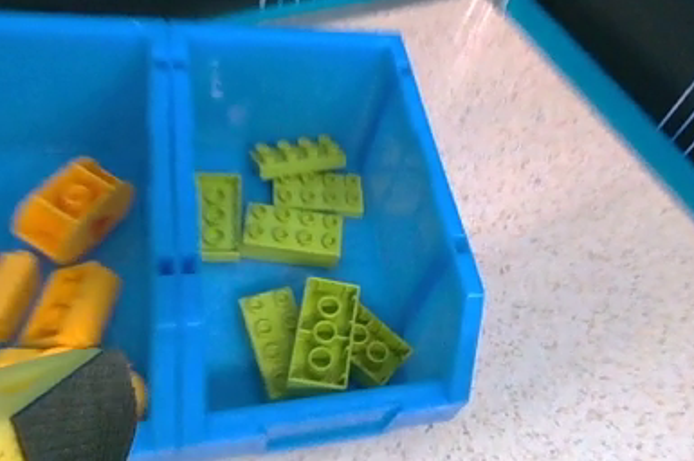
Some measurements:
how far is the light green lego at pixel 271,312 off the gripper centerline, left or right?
10.3 cm left
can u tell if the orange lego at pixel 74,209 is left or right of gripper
left
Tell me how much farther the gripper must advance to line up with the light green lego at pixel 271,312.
roughly 25.7 cm
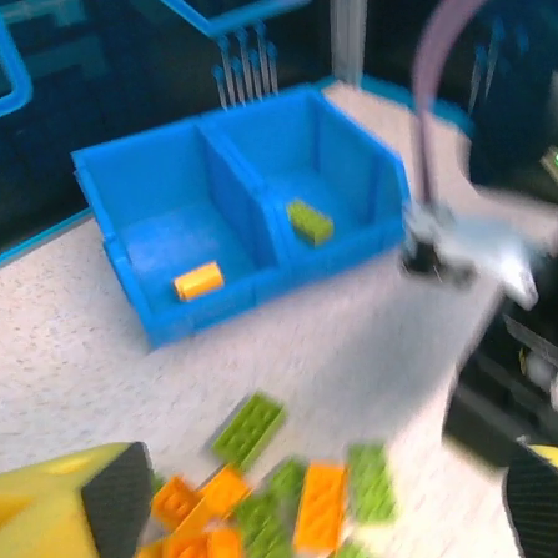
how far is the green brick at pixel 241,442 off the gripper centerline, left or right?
7.2 cm left
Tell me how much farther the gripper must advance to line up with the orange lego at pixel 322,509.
roughly 17.2 cm
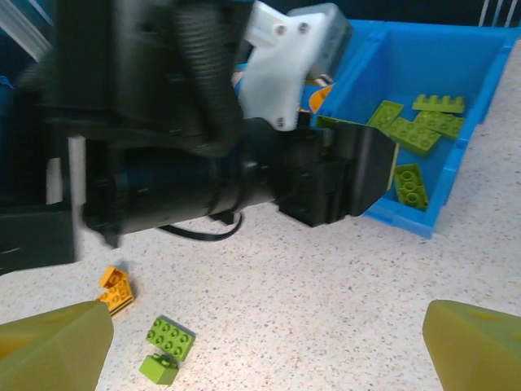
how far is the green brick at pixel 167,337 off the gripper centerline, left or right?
12.4 cm left
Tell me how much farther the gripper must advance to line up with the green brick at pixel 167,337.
roughly 21.9 cm
